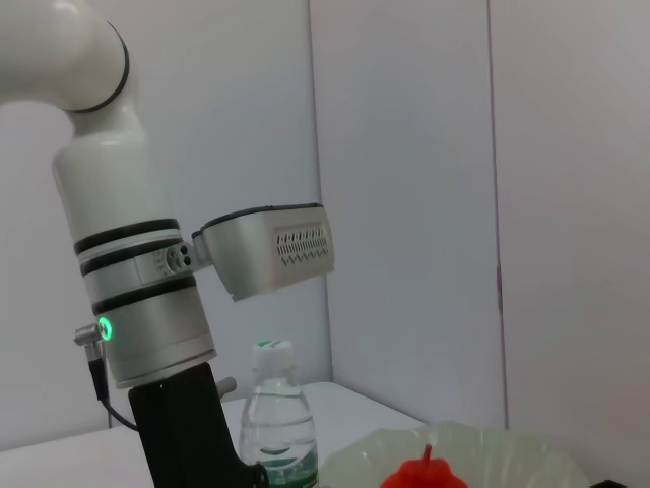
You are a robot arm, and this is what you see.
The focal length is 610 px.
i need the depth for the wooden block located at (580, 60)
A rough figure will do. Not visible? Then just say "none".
none
